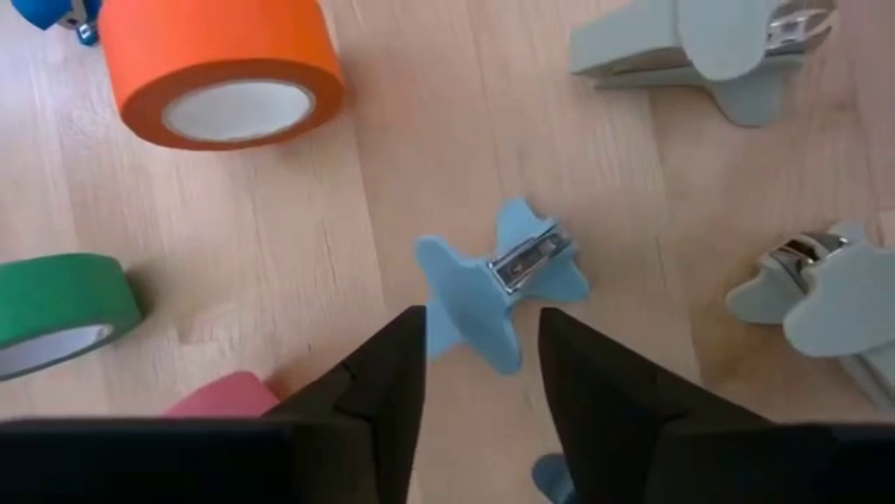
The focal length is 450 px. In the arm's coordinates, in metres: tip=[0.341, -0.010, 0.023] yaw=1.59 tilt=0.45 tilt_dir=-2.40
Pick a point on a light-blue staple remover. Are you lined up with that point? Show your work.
Light-blue staple remover: pixel (498, 286)
Spot straight below the gripper: (492, 325)
Error right in the picture ≈ 0.002 m
Error up in the picture ≈ 0.011 m
Picture right, in the arm's axes = (cos(yaw), sin(yaw)) = (cos(1.59), sin(1.59)) = (-0.019, 1.000)
Picture up, in the arm's axes = (-sin(yaw), cos(yaw)) = (-1.000, -0.019)
Move = error right × picture right + error up × picture up = 0.002 × (-0.019, 1.000) + 0.011 × (-1.000, -0.019) = (-0.011, 0.002) m
New position = tip + move = (0.341, -0.010) + (-0.011, 0.002) = (0.330, -0.008) m
Distance to move = √((-0.011)² + 0.002²) = 0.011 m
Lined up (within 0.02 m)? 0.011 < 0.02, so yes
